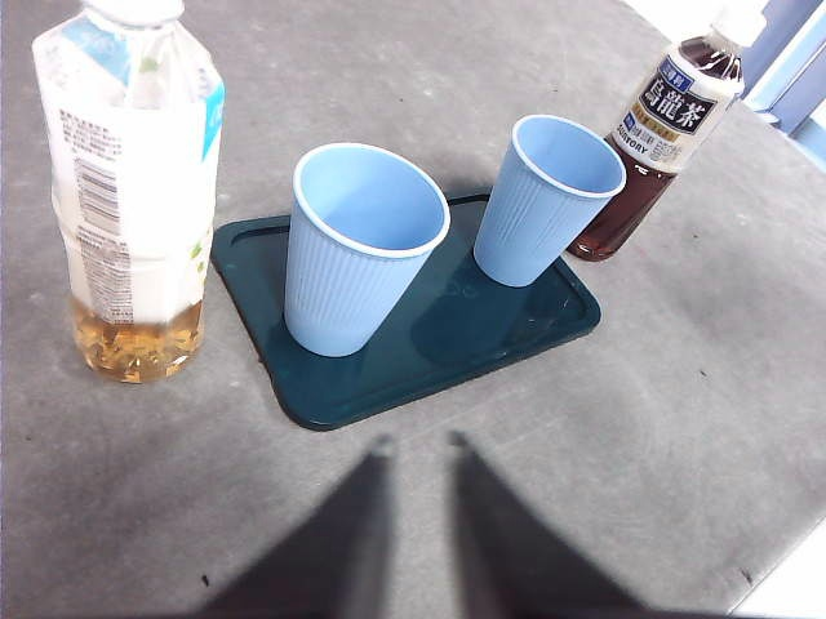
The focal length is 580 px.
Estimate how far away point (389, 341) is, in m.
0.39
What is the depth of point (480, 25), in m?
0.77
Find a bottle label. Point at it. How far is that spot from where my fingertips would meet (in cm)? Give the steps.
Where the fingertips would meet: pixel (427, 451), depth ≈ 12.3 cm
Bottle label: pixel (680, 103), depth ≈ 41.1 cm
Ahead = object depth − fingertip depth = 41.1 − 12.3 = 28.8 cm
Right of the fingertips ≈ 17.9 cm
Down from the fingertips ≈ -17.4 cm
Straight-line distance = √(ahead² + right² + down²) = √(28.8² + 17.9² + (-17.4)²) = 38.1 cm
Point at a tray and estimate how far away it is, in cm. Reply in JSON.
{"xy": [460, 325], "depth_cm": 42.3}
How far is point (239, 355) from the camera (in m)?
0.35
